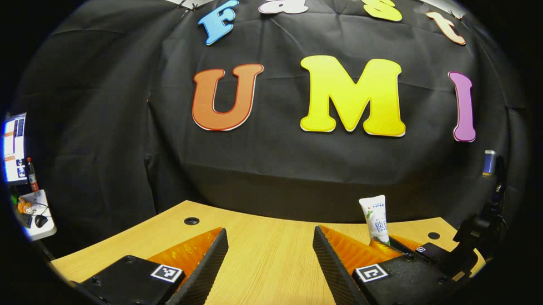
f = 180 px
What's the camera depth reading for the point at (217, 182)?
A) 59.5 centimeters
B) 36.2 centimeters
C) 13.5 centimeters
D) 22.1 centimeters

A

At what distance from the camera does the point at (163, 111) appear?
A) 60.6 centimeters
B) 131.7 centimeters

A

is the point at (308, 29) nearer to camera compared to the point at (417, 125)
A) Yes
B) No

B

